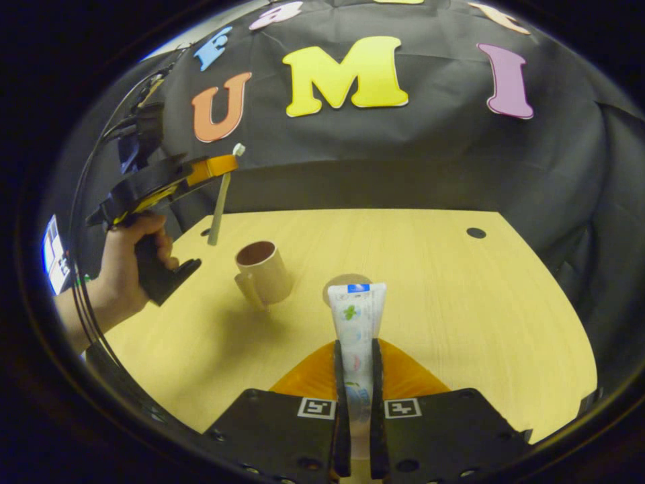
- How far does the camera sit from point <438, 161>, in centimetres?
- 53.2 centimetres
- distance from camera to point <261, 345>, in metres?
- 0.309 metres
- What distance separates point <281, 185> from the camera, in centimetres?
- 72.3 centimetres
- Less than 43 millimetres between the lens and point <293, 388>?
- no
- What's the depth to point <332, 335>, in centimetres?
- 30.6 centimetres
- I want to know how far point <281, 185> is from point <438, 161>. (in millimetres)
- 498 millimetres
